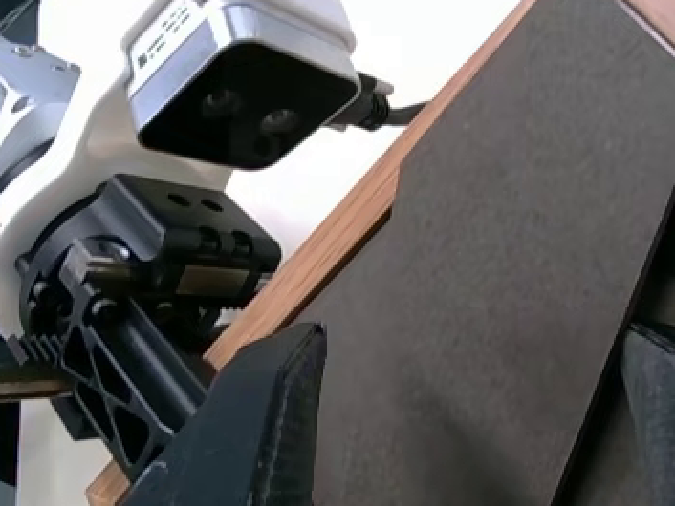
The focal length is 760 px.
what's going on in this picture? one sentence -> a close-up of black gripper fingers near a flat dark grey panel, with wood edging and a white robot arm carrying a camera-like device and a black gripper mechanism.
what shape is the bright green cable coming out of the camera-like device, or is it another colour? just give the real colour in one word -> black
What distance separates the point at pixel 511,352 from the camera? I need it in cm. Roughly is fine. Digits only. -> 11
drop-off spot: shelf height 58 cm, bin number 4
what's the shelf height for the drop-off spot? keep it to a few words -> 58 cm
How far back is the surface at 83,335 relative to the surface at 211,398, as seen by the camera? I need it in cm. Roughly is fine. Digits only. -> 9
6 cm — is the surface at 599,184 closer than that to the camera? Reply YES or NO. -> NO
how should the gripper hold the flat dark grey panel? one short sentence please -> grip it gently by a thin edge and keep it steady so it doesn't slip.
